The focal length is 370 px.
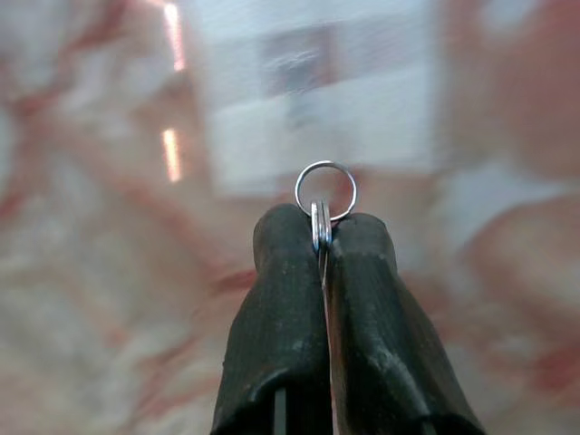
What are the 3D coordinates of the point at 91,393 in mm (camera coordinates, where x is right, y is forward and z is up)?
(-167, 302, -148)

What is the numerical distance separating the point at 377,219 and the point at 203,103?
10.5cm

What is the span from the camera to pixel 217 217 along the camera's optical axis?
18.9 cm

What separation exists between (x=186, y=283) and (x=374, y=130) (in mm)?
139

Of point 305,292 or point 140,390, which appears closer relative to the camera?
point 305,292

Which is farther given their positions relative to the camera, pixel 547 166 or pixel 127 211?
pixel 127 211

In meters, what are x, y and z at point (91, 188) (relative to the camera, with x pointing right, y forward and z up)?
(-0.117, 0.212, 0.016)

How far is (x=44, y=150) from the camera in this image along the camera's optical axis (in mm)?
212

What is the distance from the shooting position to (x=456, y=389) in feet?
0.197

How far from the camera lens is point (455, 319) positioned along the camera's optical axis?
0.167 meters

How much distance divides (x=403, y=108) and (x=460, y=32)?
1.20 inches

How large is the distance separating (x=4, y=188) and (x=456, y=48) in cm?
27.1

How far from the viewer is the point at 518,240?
0.146 m

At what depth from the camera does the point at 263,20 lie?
0.143 metres

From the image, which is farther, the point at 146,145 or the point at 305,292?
the point at 146,145

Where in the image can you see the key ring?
[326,192]

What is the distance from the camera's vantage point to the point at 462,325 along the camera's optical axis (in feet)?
0.549

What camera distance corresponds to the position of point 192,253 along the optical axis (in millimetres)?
205
